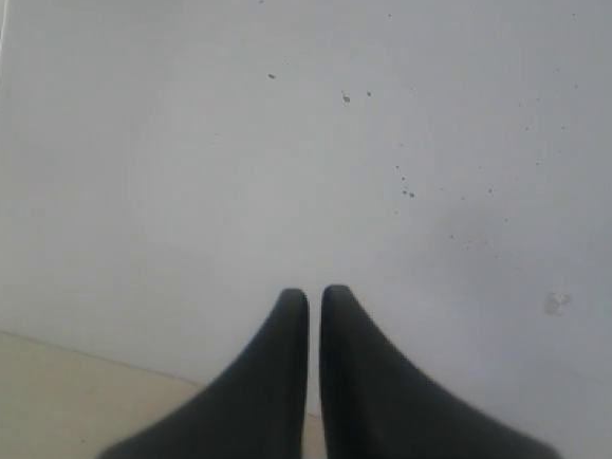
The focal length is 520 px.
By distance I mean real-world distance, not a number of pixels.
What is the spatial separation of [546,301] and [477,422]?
66.4 cm

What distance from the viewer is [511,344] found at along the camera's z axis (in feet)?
2.23

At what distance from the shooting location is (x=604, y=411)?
2.280ft

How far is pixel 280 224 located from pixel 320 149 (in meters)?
0.11

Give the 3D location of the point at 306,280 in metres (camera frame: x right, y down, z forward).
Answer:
(0.000, 0.066, 0.676)

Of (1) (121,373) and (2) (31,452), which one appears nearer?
(2) (31,452)

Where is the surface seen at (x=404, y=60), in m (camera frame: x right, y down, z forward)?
(0.115, -0.197, 0.601)

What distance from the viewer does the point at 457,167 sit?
2.058 feet

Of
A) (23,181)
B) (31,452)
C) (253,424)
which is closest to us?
(253,424)

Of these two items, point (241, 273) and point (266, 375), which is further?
point (241, 273)

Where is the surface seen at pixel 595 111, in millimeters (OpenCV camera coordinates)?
(337, -137, 601)

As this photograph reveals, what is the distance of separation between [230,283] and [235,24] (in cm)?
32.1

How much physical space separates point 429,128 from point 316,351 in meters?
0.55

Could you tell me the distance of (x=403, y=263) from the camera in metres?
0.66

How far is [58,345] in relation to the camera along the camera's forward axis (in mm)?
722

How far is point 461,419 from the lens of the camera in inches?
2.59

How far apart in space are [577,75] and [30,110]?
25.76 inches

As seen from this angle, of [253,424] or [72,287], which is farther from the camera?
[72,287]

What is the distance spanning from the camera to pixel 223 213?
0.66 metres

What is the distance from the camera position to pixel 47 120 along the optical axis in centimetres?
64.9

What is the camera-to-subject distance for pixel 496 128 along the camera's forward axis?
613 millimetres

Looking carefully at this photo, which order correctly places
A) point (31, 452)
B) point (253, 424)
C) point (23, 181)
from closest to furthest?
1. point (253, 424)
2. point (31, 452)
3. point (23, 181)

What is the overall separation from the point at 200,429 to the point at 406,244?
1.996ft
